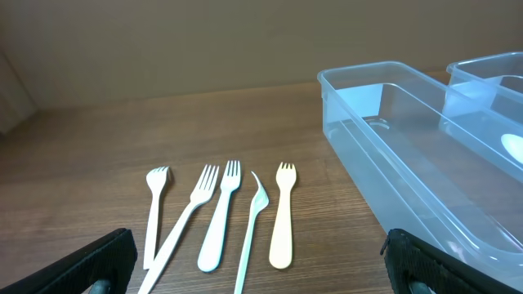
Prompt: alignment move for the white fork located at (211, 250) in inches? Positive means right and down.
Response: -2.0, 5.6

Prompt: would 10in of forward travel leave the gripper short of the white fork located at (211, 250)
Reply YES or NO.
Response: NO.

